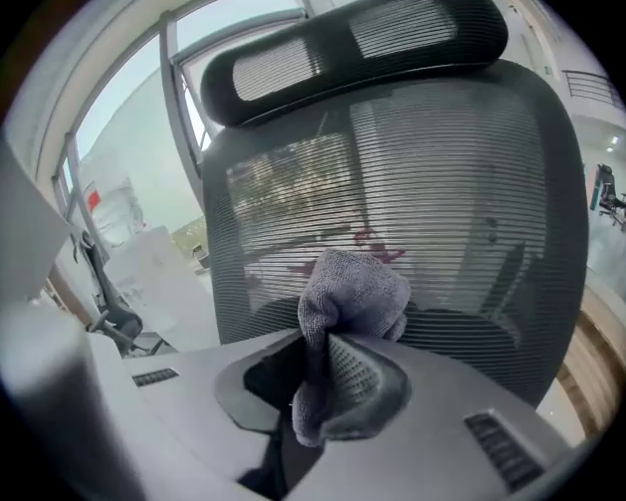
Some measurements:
**Question:** I want to know how far the spot at pixel [182, 223] is from the camera. I need it in cm. Reply in plain English.
**Answer:** The depth of the spot at pixel [182, 223] is 94.7 centimetres.

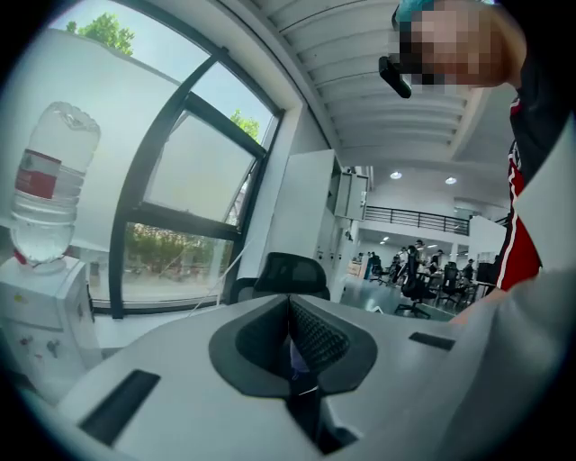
**Question:** I want to know how far the spot at pixel [234, 113] is from the camera. I need it in cm. Reply in plain English.
**Answer:** The depth of the spot at pixel [234, 113] is 103.3 centimetres.

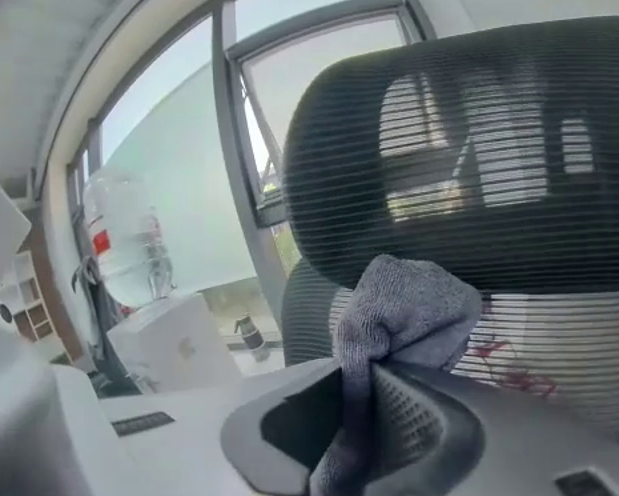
**Question:** I want to know how far the grey cloth @ [404, 303] is from the camera. I need it in cm. Reply in plain English.
**Answer:** The depth of the grey cloth @ [404, 303] is 8.8 centimetres.

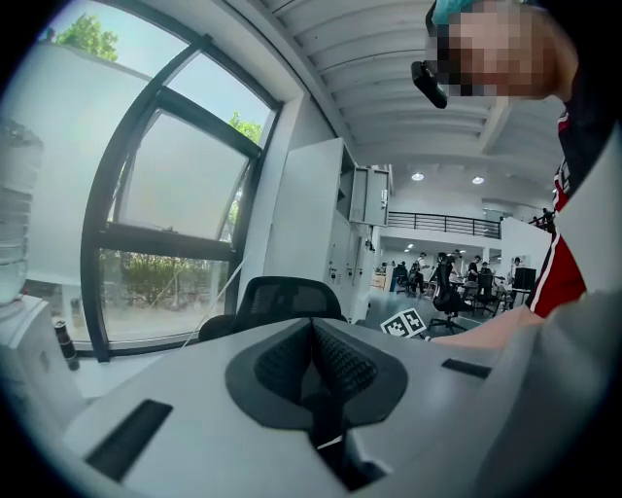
**Question:** I want to know how far the spot at pixel [318, 138] is from the camera. I need it in cm. Reply in plain English.
**Answer:** The depth of the spot at pixel [318, 138] is 137.8 centimetres.

